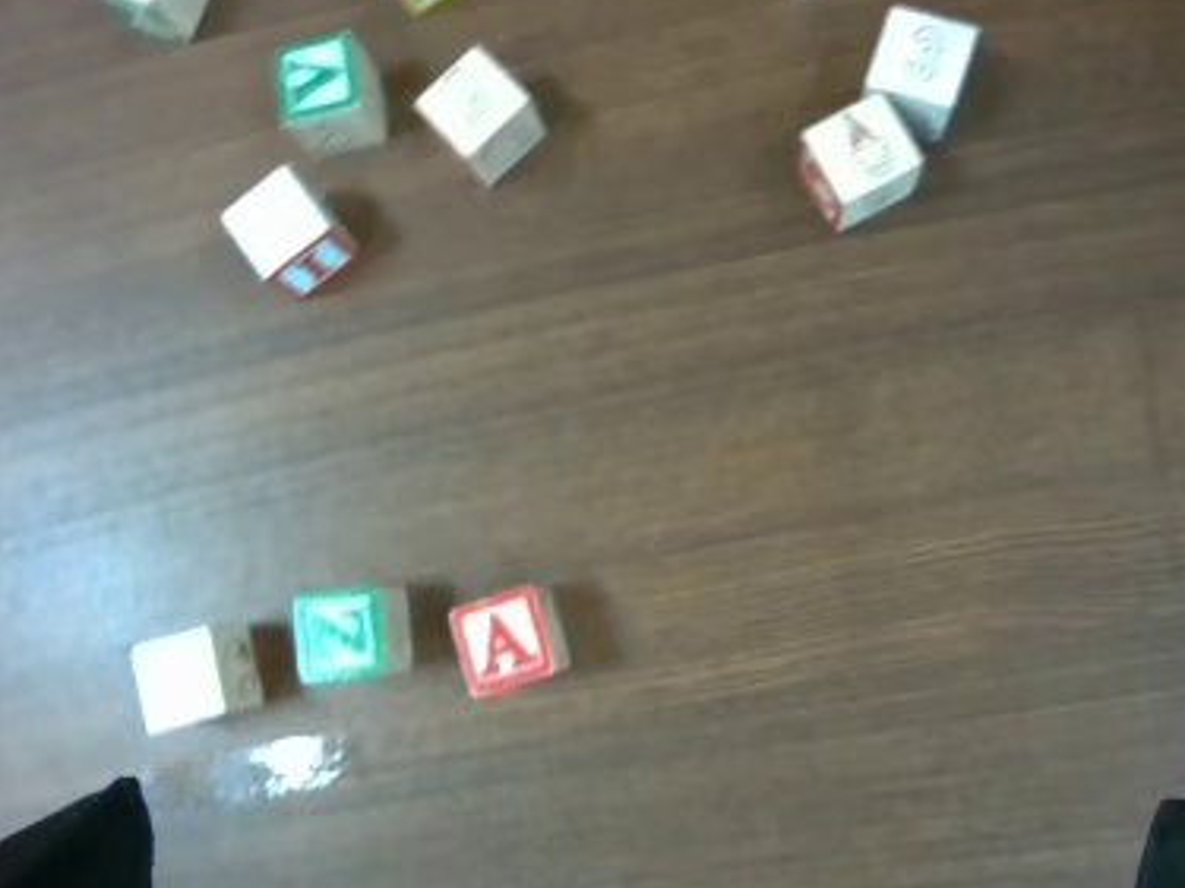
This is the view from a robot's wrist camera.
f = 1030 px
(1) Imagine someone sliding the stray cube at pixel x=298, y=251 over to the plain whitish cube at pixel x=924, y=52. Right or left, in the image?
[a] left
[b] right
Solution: b
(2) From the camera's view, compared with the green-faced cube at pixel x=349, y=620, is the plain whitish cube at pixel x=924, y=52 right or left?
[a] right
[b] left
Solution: a
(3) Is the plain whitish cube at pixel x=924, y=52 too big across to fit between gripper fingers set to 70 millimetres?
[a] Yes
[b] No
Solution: b
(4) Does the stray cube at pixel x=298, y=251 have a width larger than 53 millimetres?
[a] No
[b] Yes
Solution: a
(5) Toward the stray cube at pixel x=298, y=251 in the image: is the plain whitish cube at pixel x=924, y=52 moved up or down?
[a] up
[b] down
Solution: b
